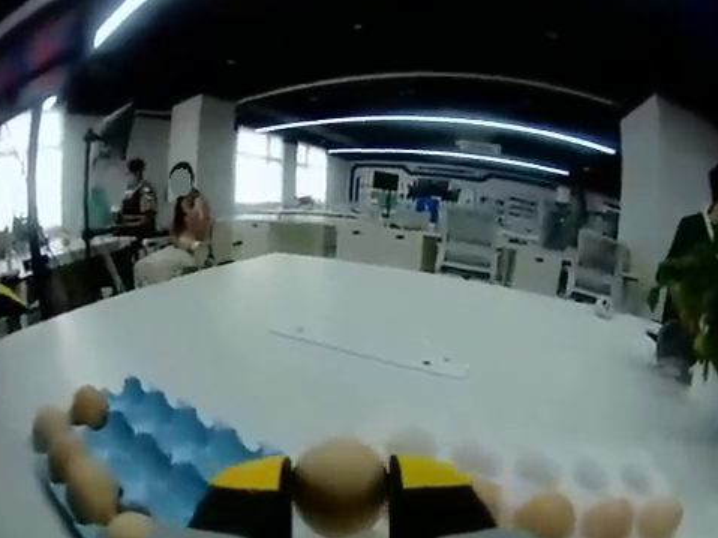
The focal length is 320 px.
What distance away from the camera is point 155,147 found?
12.755 ft

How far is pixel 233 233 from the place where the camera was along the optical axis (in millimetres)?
3416

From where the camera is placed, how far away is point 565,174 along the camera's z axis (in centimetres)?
518.1

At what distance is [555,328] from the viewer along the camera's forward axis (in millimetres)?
556

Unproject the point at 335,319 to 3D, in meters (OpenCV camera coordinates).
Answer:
(-0.041, 0.087, 0.534)

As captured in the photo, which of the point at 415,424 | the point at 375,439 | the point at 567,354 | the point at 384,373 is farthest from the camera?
the point at 567,354

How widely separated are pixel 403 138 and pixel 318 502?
6597 millimetres

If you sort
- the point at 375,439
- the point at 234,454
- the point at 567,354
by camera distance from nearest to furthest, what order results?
the point at 234,454
the point at 375,439
the point at 567,354

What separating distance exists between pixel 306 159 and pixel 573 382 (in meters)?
6.435

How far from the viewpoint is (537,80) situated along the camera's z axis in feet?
8.733

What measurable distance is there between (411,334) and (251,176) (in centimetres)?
556.4

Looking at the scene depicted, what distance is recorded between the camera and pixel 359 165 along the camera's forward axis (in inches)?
252.52

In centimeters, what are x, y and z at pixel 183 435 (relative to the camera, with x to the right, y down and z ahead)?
(-14.2, 13.1, 19.9)

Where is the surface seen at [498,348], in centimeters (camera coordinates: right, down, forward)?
(22.5, 12.1, 45.7)

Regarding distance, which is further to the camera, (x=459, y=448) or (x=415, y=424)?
(x=415, y=424)

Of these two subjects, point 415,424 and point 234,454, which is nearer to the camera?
point 234,454

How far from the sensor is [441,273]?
2.471 m

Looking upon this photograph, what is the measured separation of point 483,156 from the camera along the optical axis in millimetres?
5670

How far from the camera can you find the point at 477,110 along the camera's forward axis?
4.064m

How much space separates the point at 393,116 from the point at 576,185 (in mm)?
3859

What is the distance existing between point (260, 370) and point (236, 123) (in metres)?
4.785

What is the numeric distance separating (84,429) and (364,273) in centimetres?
79.5

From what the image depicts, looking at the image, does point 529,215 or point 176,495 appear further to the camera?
point 529,215
